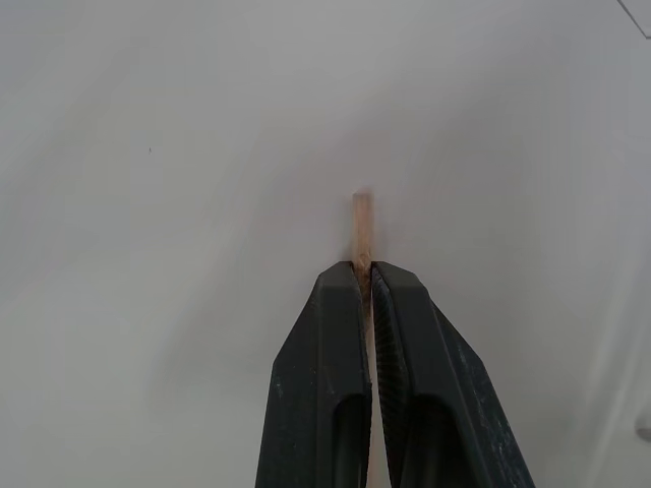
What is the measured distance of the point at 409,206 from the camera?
10.8cm

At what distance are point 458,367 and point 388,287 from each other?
0.81 inches

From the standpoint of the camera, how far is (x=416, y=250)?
0.355 ft

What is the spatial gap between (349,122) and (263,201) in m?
0.031

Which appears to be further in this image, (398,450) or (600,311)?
(600,311)

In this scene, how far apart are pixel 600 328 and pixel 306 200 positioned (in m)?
0.095

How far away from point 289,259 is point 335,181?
2.4 cm

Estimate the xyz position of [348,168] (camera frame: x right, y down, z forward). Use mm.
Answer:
(6, -20, 106)

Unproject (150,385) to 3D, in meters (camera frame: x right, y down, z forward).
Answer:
(-0.044, 0.035, 0.100)

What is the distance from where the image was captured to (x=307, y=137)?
4.13 inches

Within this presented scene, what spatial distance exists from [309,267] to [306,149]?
31 millimetres

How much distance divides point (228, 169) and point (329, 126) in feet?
0.093

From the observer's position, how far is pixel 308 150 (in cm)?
10.5

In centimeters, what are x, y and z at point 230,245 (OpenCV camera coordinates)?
(-2.4, 0.0, 10.2)

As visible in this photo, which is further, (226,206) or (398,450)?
(226,206)

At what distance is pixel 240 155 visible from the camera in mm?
103

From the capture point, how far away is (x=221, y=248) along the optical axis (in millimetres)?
102

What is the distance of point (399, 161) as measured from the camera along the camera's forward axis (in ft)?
0.356

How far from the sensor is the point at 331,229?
10.5 centimetres

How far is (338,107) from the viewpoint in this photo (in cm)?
10.6

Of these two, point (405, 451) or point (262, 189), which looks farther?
point (262, 189)
